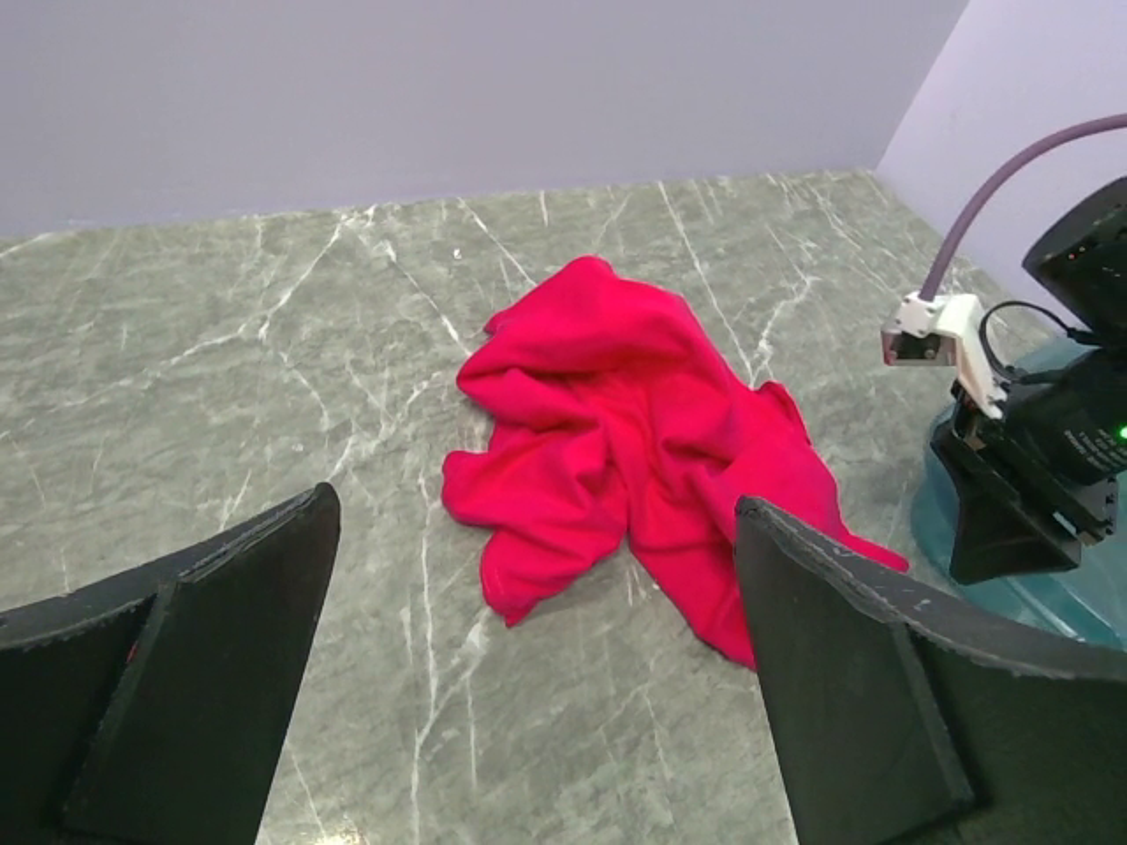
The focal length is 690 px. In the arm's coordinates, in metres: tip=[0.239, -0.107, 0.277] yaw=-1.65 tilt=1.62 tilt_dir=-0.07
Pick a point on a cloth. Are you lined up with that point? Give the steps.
Cloth: pixel (627, 432)
Where the gripper would land if lowered vertically: (449, 813)
Error right in the picture ≈ 0.089 m
Error up in the picture ≈ 0.224 m
Picture right, in the arm's axes = (cos(yaw), sin(yaw)) = (cos(-1.65), sin(-1.65)) = (-0.079, -0.997)
Picture up, in the arm's axes = (-sin(yaw), cos(yaw)) = (0.997, -0.079)
Move = error right * picture right + error up * picture up = 0.089 * (-0.079, -0.997) + 0.224 * (0.997, -0.079) = (0.216, -0.106) m
Goal = tip + move = (0.239, -0.107) + (0.216, -0.106) = (0.455, -0.213) m
Length of the move = sqrt(0.216^2 + (-0.106)^2) = 0.241 m
Lined up (within 0.02 m)? 0.241 >= 0.02, so no
